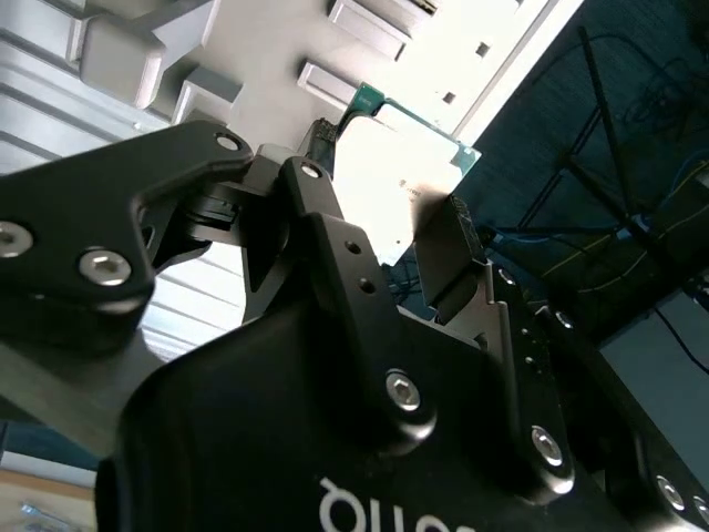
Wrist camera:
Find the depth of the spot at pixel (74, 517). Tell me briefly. It's about 96.2 centimetres away.
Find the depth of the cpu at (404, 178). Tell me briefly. It's about 14.9 centimetres away.
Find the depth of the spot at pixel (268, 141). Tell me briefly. It's about 34.6 centimetres away.
